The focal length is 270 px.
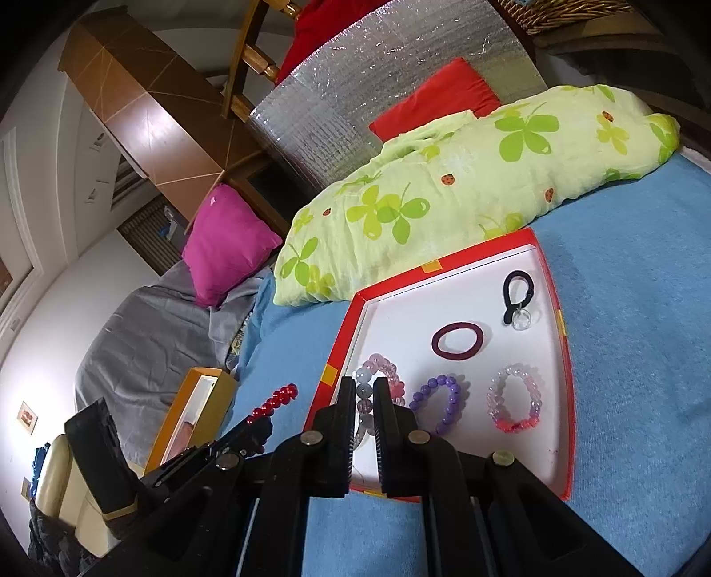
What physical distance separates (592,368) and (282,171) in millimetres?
1180

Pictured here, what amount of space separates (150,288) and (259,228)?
20.93 inches

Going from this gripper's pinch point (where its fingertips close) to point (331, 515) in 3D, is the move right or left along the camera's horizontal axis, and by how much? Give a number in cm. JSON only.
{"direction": "left", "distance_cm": 3.0}

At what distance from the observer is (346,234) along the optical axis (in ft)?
1.483

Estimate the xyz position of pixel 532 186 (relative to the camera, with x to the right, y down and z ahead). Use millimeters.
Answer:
(211, -156, 261)

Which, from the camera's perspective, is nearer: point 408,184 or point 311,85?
point 408,184

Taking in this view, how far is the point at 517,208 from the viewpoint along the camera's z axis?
0.933 feet

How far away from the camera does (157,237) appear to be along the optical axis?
3.590 m

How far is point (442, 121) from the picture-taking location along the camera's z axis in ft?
1.744

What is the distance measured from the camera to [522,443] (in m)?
0.153

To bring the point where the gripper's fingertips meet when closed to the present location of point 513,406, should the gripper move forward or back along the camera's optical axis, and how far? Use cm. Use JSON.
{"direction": "forward", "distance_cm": 4.8}

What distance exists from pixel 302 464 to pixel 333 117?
1.033 m

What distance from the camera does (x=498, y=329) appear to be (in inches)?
9.18

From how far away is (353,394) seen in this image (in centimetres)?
11.0

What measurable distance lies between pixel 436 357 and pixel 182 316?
0.856 meters

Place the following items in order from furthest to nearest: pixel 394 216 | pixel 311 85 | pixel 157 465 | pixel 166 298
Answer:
pixel 166 298
pixel 311 85
pixel 157 465
pixel 394 216

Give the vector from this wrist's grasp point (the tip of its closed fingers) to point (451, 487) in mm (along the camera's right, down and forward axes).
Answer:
(21, 7, -74)

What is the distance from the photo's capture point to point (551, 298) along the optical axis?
0.686 ft

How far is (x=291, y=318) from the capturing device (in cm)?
61.7

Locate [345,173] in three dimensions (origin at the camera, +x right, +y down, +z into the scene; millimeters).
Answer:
(-58, -544, 965)

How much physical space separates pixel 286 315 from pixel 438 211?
43.1cm

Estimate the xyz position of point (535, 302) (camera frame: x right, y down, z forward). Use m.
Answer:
(0.164, -0.009, 0.220)

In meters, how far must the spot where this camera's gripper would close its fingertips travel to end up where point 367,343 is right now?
0.227

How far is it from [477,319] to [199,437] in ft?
1.905

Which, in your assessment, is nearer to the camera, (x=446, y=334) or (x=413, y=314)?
(x=446, y=334)

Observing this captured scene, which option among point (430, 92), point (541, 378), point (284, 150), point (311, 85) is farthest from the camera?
point (284, 150)

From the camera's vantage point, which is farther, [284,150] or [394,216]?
[284,150]
